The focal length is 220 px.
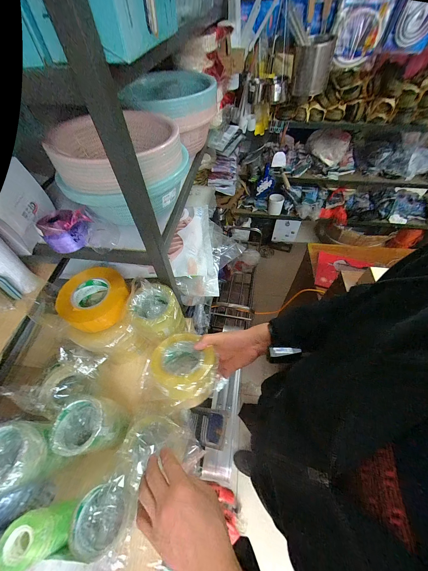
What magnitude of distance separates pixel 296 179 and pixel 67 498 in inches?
71.82

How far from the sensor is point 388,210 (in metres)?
1.624

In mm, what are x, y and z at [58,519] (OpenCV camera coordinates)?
(-238, 357, 329)

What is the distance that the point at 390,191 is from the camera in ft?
5.269

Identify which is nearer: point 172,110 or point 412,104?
point 172,110

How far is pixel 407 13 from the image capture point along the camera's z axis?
2.712 feet

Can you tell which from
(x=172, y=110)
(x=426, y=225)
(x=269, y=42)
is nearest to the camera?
(x=172, y=110)

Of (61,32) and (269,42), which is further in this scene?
(269,42)

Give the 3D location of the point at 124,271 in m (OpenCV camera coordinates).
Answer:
(-0.251, -0.038, 0.605)

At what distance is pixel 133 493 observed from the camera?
362 mm

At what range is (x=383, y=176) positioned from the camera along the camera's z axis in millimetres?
1445

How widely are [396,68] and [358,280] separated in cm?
117.2

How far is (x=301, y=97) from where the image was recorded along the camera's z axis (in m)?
1.106

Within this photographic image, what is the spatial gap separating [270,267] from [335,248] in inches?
42.55

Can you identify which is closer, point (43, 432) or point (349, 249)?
point (43, 432)

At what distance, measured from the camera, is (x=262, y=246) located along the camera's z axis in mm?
2048

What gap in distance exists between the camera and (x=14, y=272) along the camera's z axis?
1.488 feet

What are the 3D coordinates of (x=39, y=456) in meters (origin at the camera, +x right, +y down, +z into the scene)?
(-0.283, 0.277, 0.350)

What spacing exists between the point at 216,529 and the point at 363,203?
1.980m

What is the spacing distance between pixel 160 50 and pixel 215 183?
515 mm

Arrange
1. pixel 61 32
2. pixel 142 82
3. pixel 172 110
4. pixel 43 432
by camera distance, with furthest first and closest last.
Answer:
pixel 142 82 > pixel 172 110 > pixel 43 432 > pixel 61 32

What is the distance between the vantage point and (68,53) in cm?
22.0

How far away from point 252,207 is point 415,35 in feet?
3.499
